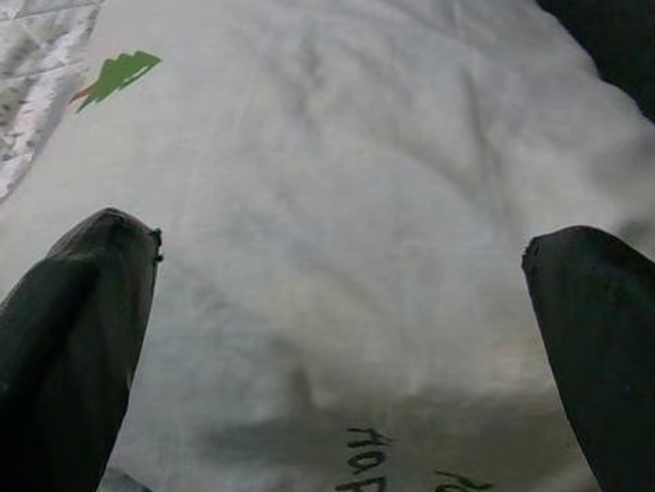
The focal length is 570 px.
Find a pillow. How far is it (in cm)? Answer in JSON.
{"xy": [368, 97], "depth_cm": 23.2}
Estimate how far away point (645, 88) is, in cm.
31.5
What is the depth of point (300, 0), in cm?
28.0
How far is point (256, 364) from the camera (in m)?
0.202
